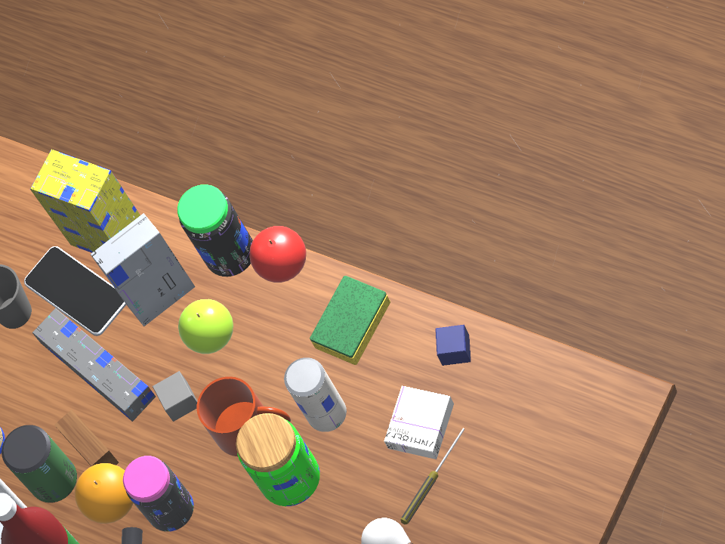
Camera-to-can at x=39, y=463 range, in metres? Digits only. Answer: 3.85
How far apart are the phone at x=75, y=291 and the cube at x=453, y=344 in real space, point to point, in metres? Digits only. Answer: 0.54
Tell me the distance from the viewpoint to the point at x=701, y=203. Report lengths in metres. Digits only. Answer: 4.94
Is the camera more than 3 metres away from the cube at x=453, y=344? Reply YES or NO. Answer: YES
